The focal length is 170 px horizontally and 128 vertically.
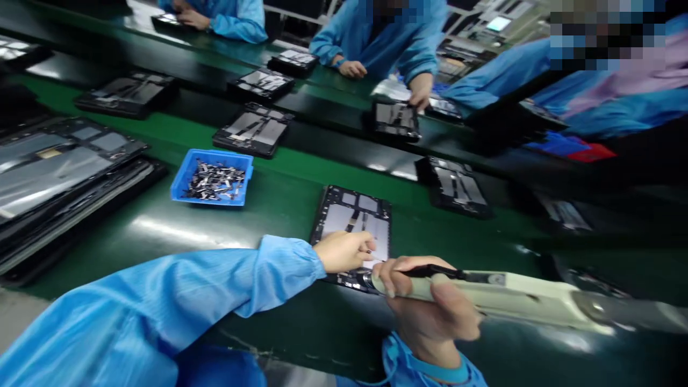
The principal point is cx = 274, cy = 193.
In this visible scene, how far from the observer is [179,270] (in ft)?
0.632

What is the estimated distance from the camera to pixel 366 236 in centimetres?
26.6

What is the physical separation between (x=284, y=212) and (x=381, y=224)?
0.202 meters

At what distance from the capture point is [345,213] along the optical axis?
35.0 cm

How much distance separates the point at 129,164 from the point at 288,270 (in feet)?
1.094

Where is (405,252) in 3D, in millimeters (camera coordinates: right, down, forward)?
(278, 166, 359)

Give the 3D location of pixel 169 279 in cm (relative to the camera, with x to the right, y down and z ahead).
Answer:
(-11.3, 12.3, 18.4)

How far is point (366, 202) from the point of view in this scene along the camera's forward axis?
37.5cm

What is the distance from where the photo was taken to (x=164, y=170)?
0.331m

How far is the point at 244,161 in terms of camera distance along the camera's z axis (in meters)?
0.351

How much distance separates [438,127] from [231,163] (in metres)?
0.968

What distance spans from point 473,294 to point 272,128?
51.1 centimetres

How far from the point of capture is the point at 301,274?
0.213 metres

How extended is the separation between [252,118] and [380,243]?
1.685 ft

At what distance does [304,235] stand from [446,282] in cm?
21.3

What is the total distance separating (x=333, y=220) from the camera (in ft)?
1.087

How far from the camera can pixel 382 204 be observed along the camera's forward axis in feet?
1.240

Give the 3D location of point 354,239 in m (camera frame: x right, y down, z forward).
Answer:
(0.120, 0.091, 0.254)
